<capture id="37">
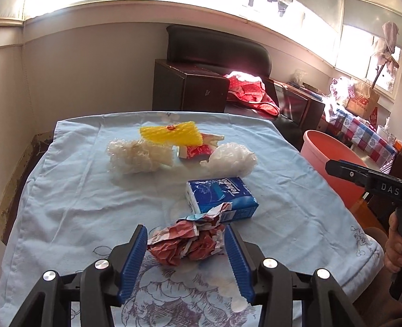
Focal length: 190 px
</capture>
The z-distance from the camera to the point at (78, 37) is 795 mm.
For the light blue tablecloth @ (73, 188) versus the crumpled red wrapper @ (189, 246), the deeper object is the light blue tablecloth.
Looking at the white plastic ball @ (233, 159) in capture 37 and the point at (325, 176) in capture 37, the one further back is the point at (325, 176) in capture 37.
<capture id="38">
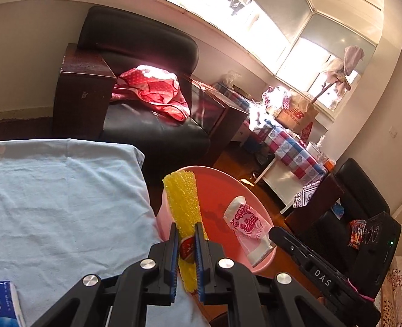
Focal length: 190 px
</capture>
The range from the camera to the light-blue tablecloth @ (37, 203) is 177 mm.
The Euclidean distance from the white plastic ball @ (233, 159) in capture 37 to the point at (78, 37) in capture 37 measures 1268 mm.
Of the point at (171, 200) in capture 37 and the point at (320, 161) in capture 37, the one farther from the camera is the point at (320, 161) in capture 37.
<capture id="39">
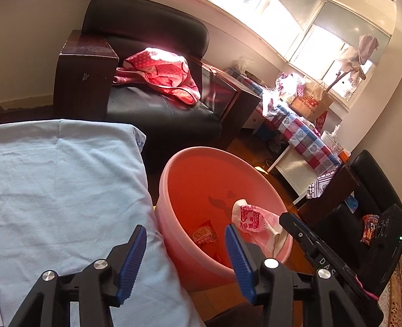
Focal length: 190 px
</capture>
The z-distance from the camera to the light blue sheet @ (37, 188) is 164 mm.
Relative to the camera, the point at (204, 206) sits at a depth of 397 mm.
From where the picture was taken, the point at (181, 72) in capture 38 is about 1138 mm away.
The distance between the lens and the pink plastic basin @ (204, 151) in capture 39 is 315 mm.
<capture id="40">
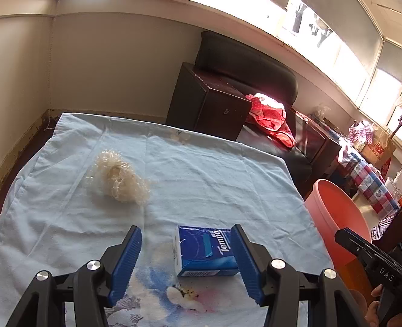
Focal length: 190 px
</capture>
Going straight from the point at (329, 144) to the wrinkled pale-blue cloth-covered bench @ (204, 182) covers 918 mm.
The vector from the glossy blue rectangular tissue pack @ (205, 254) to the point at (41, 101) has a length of 1424 mm.
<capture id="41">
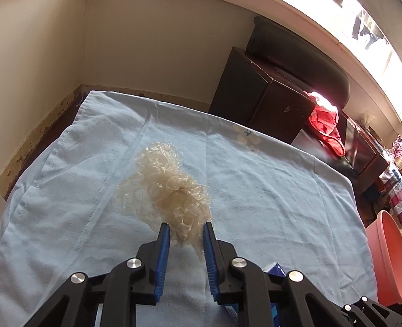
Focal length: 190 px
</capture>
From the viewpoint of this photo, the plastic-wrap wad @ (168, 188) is 124 mm away.
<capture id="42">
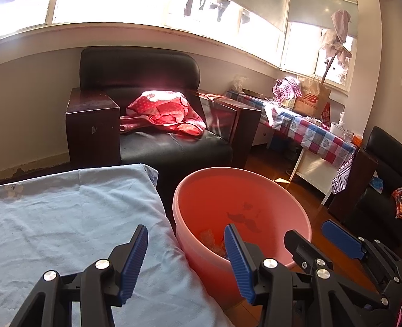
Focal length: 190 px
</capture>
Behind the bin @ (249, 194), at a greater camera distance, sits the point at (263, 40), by 1364 mm.
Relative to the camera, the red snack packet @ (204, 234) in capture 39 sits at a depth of 390 mm.
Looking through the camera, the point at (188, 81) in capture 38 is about 1064 mm away.
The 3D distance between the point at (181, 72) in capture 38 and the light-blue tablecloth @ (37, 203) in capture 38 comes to 1169 mm.
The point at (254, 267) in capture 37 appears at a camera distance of 72 mm.
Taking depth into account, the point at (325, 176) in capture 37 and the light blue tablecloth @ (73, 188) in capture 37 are 442 mm apart.
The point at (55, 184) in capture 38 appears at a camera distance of 216 mm.
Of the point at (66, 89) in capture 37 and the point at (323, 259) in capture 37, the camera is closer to the point at (323, 259) in capture 37.
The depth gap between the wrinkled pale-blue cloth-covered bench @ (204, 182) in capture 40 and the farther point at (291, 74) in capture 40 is 901 mm.
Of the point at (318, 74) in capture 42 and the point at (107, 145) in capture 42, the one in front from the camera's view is the point at (107, 145) in capture 42.
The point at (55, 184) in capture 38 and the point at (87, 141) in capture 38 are 106 mm apart.
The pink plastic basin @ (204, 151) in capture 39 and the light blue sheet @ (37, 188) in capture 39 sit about 262 mm from each other.
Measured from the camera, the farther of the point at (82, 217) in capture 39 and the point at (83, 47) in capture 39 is the point at (83, 47) in capture 39.
